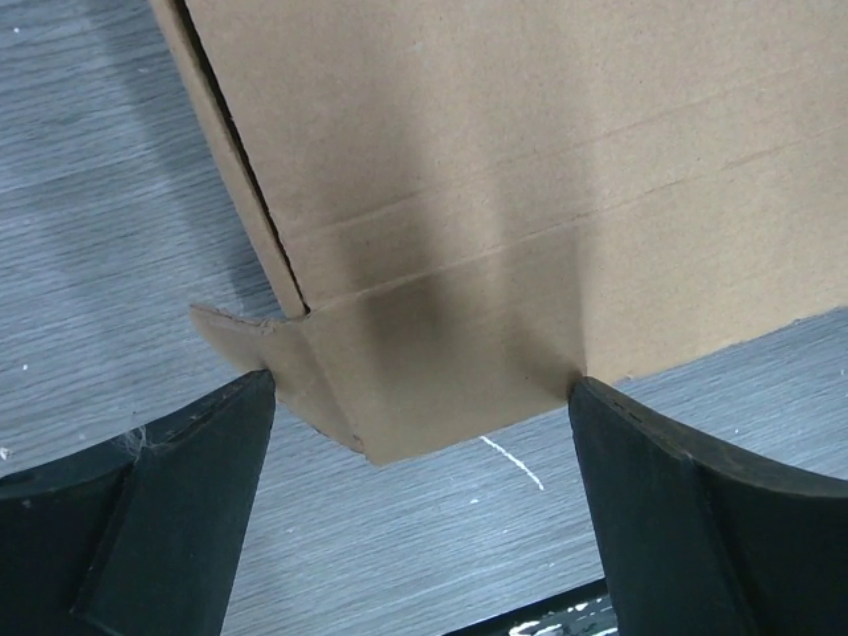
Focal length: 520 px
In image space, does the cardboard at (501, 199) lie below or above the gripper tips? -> Above
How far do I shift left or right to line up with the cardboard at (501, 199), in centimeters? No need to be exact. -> 2 cm right
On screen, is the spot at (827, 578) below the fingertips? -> Yes
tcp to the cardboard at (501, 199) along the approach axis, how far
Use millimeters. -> Approx. 15 mm
